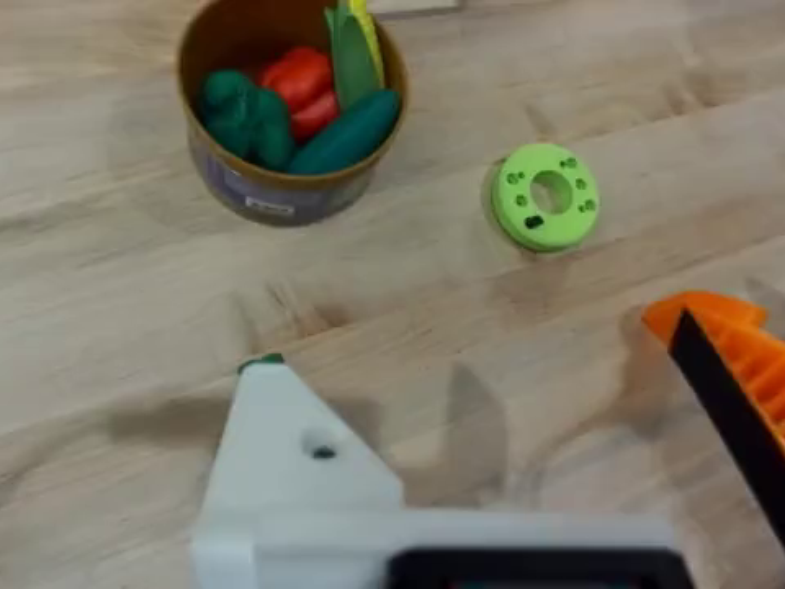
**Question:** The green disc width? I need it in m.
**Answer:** 0.09 meters

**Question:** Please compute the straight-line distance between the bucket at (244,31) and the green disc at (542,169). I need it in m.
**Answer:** 0.24 meters

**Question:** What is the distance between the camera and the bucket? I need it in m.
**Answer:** 0.39 meters

